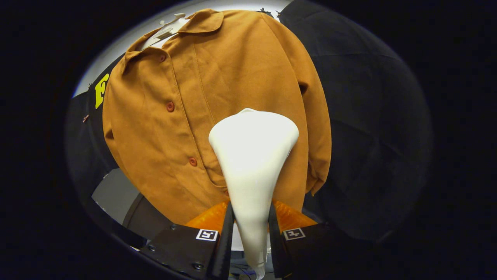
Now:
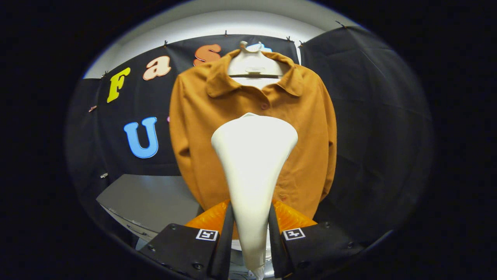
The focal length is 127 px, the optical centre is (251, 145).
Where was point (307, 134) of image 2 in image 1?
[239, 75]
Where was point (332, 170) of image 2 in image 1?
[326, 146]
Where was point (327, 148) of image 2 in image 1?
[296, 98]
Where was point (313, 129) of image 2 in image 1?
[250, 65]
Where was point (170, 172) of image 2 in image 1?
hidden
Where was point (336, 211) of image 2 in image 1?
[345, 200]
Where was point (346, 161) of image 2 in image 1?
[354, 133]
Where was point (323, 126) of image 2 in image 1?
[275, 58]
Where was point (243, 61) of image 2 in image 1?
[160, 32]
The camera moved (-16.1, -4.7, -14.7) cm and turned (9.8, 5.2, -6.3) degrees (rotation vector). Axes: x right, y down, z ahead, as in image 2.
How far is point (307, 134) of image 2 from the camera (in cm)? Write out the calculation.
Same point in image 1: (239, 75)
Lens distortion: too large to triangulate
Depth ≈ 29.8 cm
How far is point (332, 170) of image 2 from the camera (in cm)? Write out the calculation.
Same point in image 1: (326, 146)
Lens distortion: too large to triangulate
Depth ≈ 35.3 cm
